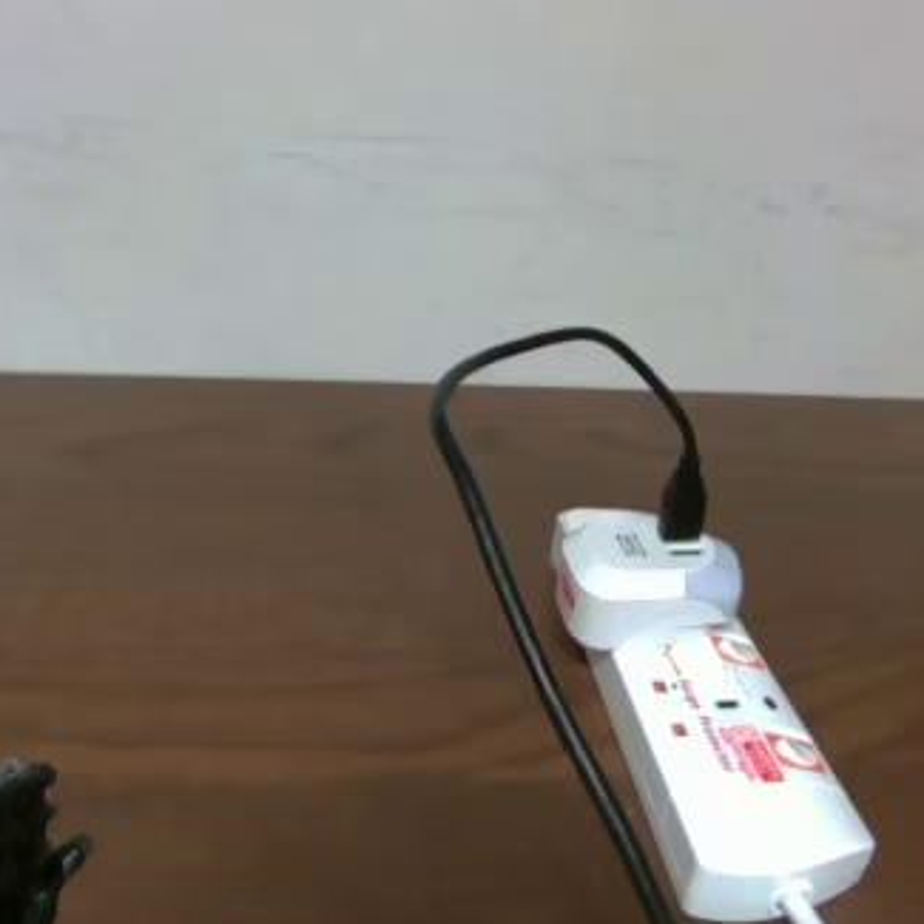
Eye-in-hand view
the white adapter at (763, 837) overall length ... 16 centimetres
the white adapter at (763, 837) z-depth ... 28 centimetres
